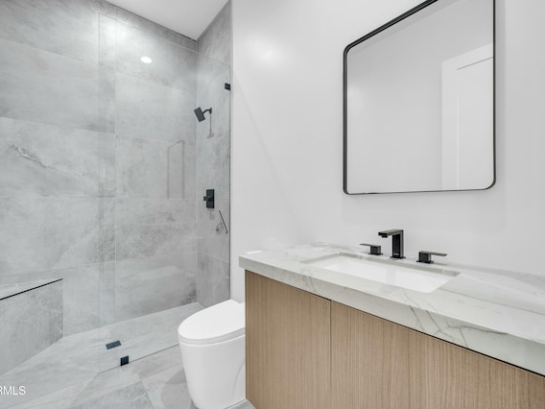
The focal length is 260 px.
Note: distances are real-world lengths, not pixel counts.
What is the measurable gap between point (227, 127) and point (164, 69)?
880 mm

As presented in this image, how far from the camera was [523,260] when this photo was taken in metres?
0.86

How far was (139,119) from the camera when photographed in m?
2.25

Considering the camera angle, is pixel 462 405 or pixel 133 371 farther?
pixel 133 371

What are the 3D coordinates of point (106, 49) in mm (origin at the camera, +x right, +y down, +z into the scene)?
(-1357, -1268, 2124)

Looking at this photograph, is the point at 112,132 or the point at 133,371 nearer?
the point at 133,371

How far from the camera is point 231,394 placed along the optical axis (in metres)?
1.39

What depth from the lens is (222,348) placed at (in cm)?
131

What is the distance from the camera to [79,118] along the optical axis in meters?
2.07

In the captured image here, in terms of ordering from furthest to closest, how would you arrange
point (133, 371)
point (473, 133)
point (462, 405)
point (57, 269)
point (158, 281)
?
point (158, 281), point (57, 269), point (133, 371), point (473, 133), point (462, 405)

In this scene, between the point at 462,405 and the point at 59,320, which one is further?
the point at 59,320

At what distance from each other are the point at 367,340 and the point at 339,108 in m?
1.09

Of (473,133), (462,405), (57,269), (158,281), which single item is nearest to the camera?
(462,405)

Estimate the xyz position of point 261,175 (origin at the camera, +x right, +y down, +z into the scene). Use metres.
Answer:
(-0.08, -0.20, 1.85)

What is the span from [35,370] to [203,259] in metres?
1.29

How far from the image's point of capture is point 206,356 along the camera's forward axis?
1279 mm

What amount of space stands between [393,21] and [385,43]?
83 mm

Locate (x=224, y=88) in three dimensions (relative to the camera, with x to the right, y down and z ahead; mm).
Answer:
(-410, -971, 2212)

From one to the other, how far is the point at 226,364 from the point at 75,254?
1.57 meters

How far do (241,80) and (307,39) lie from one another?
69 cm

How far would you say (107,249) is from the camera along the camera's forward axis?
215 cm

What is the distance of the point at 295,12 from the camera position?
1.59 metres

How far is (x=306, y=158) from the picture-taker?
152cm
